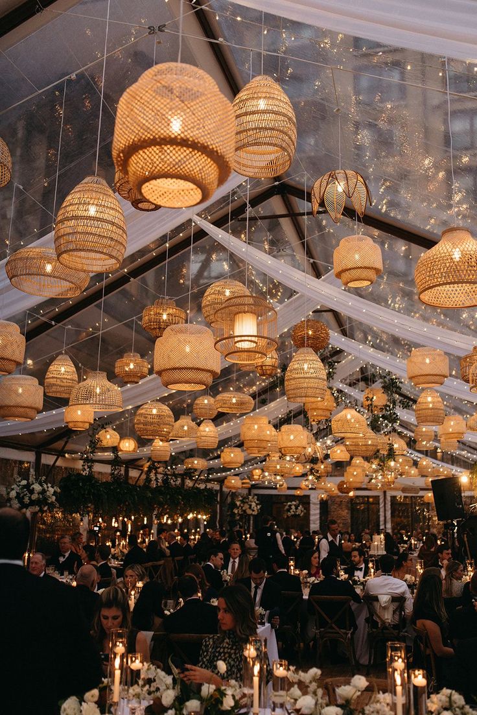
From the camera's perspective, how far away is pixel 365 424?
30.9ft

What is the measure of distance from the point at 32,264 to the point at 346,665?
20.2 feet

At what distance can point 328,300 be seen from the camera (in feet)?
24.5

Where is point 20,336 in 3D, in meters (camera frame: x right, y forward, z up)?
(-2.01, 6.07, 0.20)

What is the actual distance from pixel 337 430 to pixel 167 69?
7578mm

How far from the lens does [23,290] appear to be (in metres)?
4.91

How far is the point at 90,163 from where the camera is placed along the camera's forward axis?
6.90 m

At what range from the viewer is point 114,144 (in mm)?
2361

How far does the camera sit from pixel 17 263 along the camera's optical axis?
4750 mm

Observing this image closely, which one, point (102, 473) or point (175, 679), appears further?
point (102, 473)

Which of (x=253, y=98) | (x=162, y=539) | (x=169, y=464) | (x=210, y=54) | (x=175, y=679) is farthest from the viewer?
(x=169, y=464)

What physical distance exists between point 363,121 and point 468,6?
3104 millimetres

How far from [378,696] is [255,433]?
660cm

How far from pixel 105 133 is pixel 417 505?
889 inches

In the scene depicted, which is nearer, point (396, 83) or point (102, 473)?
point (396, 83)

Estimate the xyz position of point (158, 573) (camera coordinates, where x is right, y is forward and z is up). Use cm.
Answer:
(-130, 1073, -351)

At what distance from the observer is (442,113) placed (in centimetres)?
537

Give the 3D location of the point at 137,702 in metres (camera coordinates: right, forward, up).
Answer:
(-0.43, 2.81, -1.47)

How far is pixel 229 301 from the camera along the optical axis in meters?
5.49

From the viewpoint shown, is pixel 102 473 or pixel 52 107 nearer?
pixel 52 107

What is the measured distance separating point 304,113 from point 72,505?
8664 millimetres

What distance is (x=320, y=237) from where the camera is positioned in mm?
9797

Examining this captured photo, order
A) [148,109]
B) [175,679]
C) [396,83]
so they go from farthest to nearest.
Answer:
[396,83] > [175,679] > [148,109]
